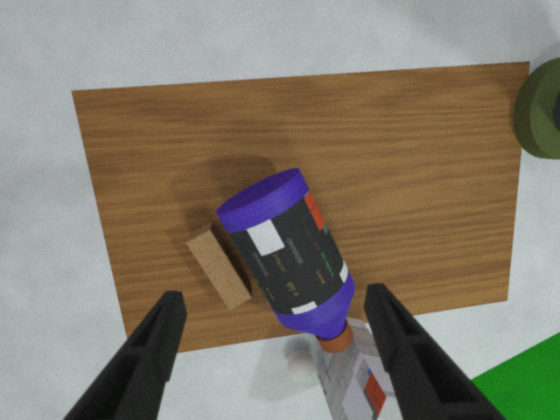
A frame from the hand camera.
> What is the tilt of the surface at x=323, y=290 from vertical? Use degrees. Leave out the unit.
76
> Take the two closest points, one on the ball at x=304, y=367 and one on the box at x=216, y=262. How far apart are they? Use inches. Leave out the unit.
3.1
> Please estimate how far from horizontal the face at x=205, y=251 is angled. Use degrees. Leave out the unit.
0
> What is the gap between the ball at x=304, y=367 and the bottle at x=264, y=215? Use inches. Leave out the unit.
1.1
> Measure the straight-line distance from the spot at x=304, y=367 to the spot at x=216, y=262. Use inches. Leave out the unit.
5.1
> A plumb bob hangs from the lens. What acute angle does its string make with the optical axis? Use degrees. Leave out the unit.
15
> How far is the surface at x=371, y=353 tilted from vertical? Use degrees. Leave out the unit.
0
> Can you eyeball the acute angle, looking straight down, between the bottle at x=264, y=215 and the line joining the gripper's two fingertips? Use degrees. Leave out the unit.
65
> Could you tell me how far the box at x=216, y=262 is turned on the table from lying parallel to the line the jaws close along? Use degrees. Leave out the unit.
64
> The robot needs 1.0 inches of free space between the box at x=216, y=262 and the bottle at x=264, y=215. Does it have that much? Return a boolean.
False
